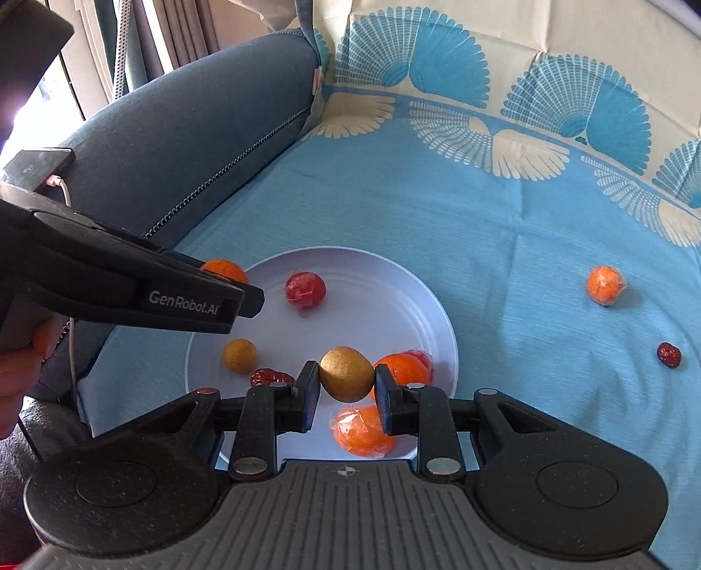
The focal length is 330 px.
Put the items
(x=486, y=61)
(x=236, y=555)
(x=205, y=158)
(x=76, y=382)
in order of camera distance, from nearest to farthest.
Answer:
(x=236, y=555)
(x=76, y=382)
(x=205, y=158)
(x=486, y=61)

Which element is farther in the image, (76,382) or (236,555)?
(76,382)

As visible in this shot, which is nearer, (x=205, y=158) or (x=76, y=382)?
(x=76, y=382)

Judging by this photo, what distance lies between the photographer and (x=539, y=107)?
1.245 ft

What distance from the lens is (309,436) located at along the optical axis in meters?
0.201

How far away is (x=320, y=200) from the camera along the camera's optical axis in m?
0.352

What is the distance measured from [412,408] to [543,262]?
0.267 meters

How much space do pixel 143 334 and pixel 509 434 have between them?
280 mm

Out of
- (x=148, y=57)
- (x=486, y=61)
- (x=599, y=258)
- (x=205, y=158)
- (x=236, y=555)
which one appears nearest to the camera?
(x=236, y=555)

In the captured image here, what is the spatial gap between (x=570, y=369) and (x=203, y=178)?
414 mm

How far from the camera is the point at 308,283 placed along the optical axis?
0.256 metres

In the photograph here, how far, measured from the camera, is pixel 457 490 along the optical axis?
0.163 ft

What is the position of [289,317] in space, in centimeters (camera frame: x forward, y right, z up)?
(25.8, -4.7, -1.8)

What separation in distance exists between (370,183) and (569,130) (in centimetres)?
34.3

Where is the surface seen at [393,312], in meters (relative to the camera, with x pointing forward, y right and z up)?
(0.252, 0.035, -0.014)

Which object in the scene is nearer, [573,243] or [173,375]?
[173,375]

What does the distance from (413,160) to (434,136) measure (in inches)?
3.07

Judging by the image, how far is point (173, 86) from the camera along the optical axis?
0.968 ft

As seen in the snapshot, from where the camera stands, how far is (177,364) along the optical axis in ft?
0.767

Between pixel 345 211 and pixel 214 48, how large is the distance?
2.675ft

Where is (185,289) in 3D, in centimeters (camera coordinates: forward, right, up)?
(9.3, -5.0, 0.2)

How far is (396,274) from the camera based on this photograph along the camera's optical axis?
260 mm

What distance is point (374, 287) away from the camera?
0.870 feet
